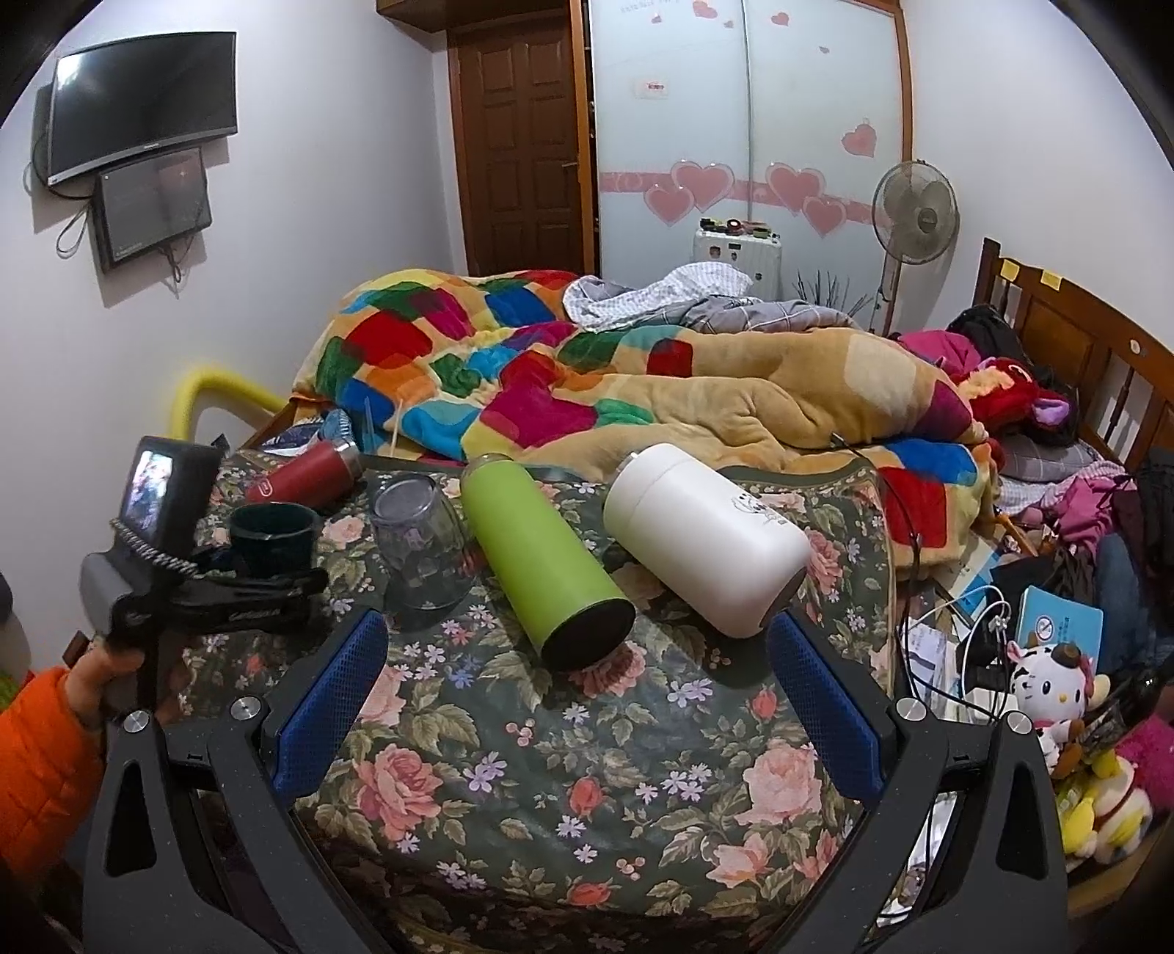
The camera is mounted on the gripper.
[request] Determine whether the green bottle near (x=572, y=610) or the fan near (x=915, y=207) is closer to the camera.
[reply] green bottle
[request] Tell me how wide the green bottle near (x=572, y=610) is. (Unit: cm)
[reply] 5.9
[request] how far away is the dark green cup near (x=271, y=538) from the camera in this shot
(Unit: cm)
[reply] 25.9
